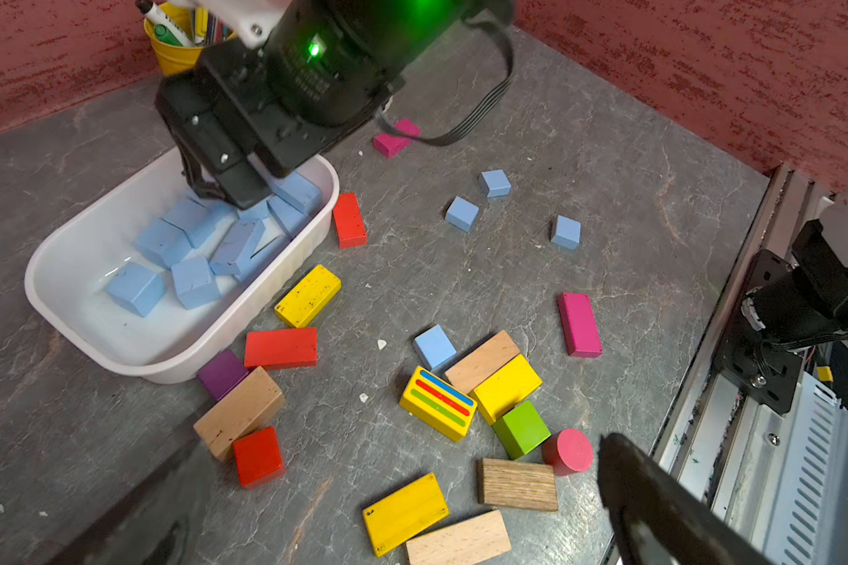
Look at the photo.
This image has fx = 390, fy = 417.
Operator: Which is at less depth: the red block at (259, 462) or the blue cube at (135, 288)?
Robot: red block
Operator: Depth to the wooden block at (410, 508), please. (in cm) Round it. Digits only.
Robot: 29
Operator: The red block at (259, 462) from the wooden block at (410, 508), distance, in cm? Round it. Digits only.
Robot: 12
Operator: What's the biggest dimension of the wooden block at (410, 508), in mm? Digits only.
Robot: 59
